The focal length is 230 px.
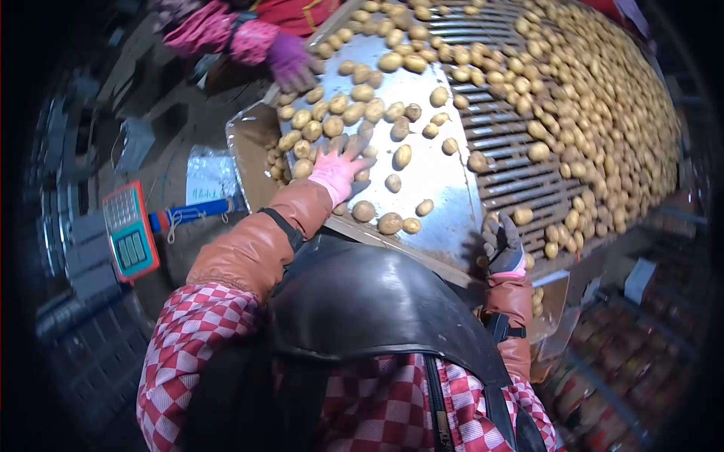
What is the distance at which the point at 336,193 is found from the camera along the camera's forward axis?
1.453 feet

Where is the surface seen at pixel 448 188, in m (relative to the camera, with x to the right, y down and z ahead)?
(0.174, -0.093, 0.548)

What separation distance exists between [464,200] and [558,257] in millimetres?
373

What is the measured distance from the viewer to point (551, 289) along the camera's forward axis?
2.111 feet

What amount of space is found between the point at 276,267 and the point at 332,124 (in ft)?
1.10

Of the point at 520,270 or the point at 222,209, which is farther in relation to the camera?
the point at 222,209

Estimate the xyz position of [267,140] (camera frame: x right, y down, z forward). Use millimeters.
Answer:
(-437, -342, 802)

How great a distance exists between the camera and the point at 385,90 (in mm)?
504

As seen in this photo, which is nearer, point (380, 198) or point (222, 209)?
point (380, 198)

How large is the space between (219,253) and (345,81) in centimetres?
48.1

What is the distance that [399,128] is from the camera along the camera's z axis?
0.48 m

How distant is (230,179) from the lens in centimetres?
104.3

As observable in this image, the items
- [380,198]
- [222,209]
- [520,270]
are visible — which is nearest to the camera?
[520,270]

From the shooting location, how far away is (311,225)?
0.39m

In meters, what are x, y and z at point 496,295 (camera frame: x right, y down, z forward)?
(0.232, 0.134, 0.393)

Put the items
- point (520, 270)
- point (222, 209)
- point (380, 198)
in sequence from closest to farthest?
point (520, 270)
point (380, 198)
point (222, 209)

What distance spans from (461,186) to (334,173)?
31.2 cm

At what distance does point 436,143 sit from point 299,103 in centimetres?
35.6

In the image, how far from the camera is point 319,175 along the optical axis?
444mm

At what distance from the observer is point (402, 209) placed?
554 millimetres

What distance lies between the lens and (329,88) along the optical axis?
49.9 centimetres

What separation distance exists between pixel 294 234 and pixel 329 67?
1.446ft
